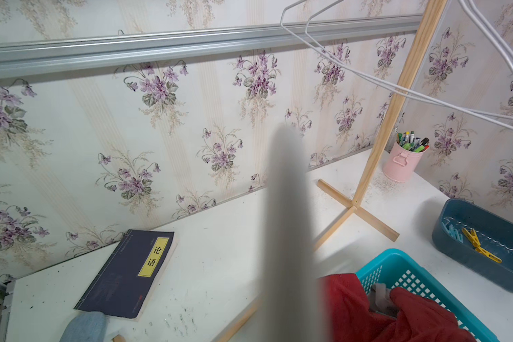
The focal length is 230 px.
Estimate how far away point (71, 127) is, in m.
0.389
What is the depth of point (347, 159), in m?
0.835
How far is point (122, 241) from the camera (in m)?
0.540
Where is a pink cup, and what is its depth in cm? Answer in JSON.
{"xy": [400, 165], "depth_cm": 72.9}
